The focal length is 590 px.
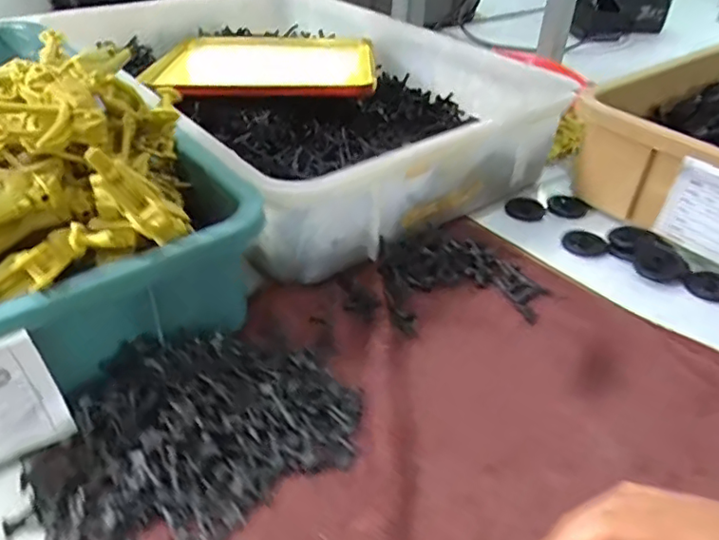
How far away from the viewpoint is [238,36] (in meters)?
0.835

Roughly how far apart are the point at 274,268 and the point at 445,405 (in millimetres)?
172

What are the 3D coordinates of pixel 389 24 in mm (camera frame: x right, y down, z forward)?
(39, -316, 762)

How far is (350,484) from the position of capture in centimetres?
32.5

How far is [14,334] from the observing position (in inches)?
11.42

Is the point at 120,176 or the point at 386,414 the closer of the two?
the point at 120,176

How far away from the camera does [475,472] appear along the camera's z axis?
33.8cm

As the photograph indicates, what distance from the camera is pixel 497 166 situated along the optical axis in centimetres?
54.7

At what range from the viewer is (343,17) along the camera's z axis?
834mm

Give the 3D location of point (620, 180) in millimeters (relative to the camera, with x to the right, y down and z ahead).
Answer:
(245, -84, 556)

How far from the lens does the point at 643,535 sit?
0.270 m

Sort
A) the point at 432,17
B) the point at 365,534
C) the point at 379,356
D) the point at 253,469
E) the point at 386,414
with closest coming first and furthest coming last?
the point at 365,534
the point at 253,469
the point at 386,414
the point at 379,356
the point at 432,17

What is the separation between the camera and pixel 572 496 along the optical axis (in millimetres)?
327

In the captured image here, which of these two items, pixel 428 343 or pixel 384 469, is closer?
pixel 384 469

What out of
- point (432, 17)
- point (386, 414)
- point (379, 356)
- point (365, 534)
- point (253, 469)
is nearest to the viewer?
point (365, 534)

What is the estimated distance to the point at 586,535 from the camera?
27.4cm

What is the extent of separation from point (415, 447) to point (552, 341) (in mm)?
141

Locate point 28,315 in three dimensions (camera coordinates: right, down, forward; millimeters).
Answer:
(-162, 22, 291)

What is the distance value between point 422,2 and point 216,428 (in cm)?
61.3

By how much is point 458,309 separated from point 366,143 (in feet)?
0.894

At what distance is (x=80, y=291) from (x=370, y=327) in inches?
7.64

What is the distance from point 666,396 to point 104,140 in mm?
382

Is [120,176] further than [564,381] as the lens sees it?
No
